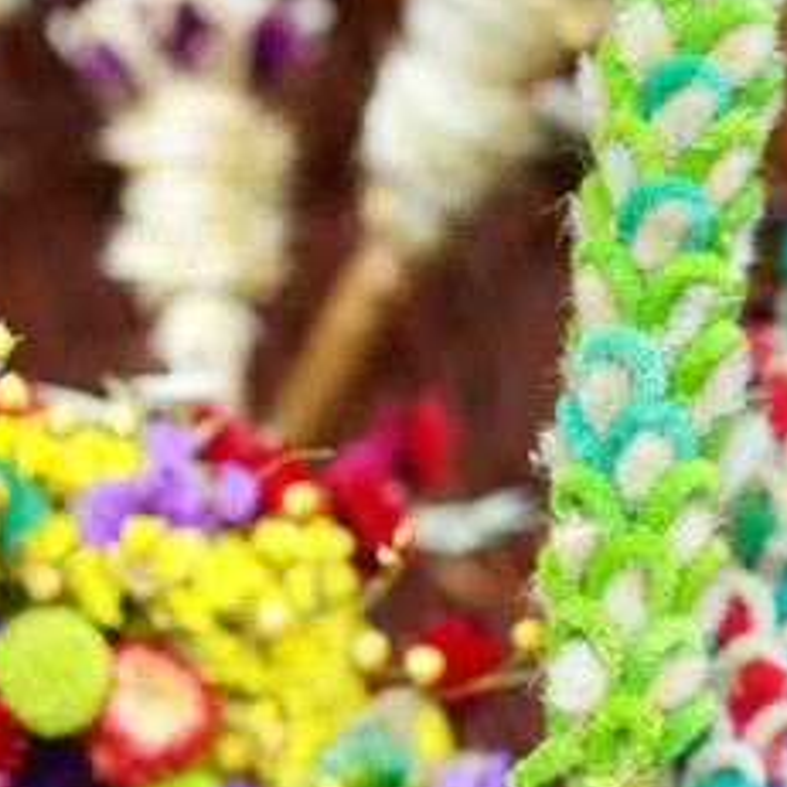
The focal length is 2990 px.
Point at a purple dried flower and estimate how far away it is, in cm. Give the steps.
Location: (165, 492)
Edges: (73, 509), (250, 475)
Apparent size = √((250 - 73)² + (509 - 475)²) = 180 px
Real size ≈ 3.6 cm
Distance = focal length × real size / apparent size = 2990 × 3.6 / 180 = 59.8 cm
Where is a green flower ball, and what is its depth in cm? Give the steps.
Location: (49, 669)
Edges: (25, 611), (76, 734)
Apparent size = √((76 - 25)² + (734 - 611)²) = 133 px
Real size ≈ 2.5 cm
Distance = focal length × real size / apparent size = 2990 × 2.5 / 133 = 56.2 cm
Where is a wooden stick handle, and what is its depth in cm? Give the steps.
Location: (342, 342)
Edges: (287, 437), (393, 250)
Apparent size = √((393 - 287)² + (437 - 250)²) = 215 px
Real size ≈ 5.5 cm
Distance = focal length × real size / apparent size = 2990 × 5.5 / 215 = 76.5 cm
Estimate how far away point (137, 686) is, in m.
0.582
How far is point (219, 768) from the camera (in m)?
0.604
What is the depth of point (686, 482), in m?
0.535
